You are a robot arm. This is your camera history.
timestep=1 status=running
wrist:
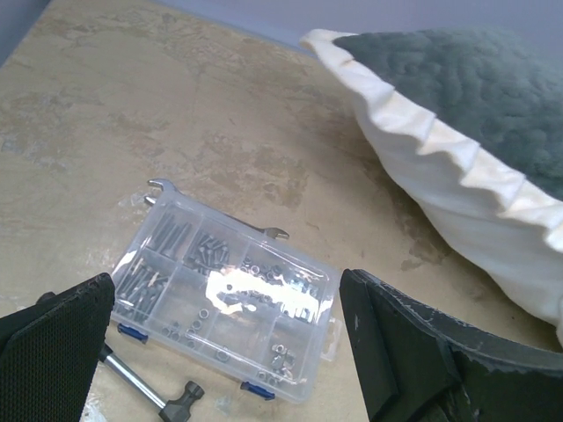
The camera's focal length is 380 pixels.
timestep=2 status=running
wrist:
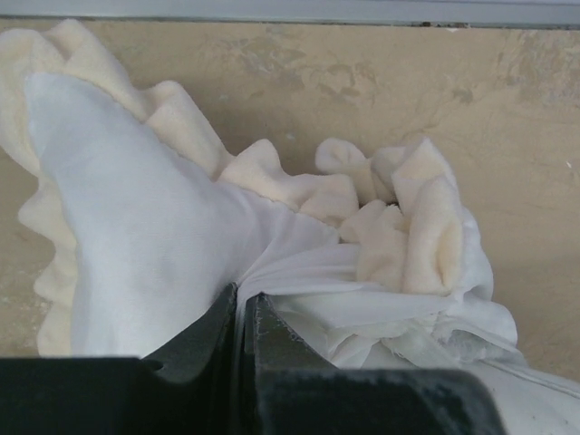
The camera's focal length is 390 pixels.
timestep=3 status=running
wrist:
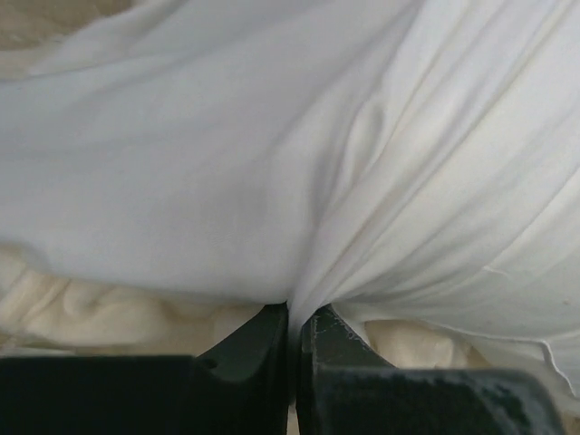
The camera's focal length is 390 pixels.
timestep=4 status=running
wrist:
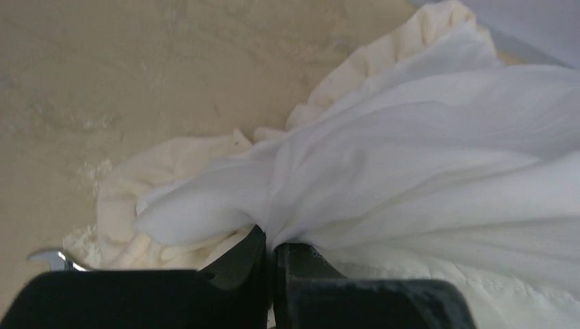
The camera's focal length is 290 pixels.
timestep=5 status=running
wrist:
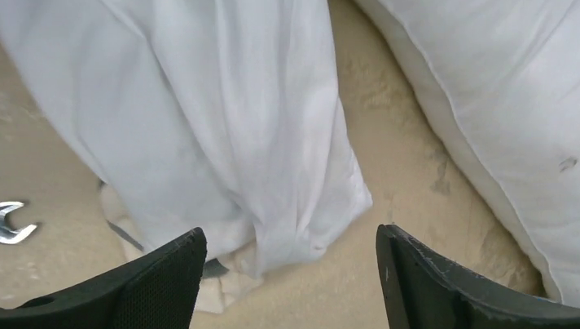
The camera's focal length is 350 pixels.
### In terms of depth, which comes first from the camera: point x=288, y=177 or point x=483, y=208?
Point x=288, y=177

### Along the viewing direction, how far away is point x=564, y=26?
Approx. 262mm

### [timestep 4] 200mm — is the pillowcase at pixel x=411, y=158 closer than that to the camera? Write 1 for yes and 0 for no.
1

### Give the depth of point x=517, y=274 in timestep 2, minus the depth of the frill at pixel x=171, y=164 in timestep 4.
134mm

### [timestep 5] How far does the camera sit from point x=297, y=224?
Approx. 251mm

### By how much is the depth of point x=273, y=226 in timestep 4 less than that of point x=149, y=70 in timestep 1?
374mm

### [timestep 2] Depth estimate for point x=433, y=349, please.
Approx. 166mm

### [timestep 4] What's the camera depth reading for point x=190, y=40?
Approx. 276mm

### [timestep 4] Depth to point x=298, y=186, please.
Approx. 136mm

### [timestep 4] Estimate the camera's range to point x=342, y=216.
Approx. 142mm

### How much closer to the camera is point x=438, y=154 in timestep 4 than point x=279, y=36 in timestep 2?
210mm

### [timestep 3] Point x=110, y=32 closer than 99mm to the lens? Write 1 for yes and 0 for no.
0

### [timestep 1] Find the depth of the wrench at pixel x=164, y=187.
Approx. 412mm

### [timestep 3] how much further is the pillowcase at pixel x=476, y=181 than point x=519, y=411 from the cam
Approx. 113mm

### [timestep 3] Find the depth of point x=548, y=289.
Approx. 154mm

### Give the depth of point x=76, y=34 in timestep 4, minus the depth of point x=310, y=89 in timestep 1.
-328mm

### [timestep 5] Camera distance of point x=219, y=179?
Approx. 241mm

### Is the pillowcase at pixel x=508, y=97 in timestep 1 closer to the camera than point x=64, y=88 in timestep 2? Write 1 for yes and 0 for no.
0

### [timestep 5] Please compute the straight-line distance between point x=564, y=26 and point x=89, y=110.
Approx. 359mm

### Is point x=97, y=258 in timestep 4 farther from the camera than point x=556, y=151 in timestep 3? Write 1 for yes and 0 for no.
1

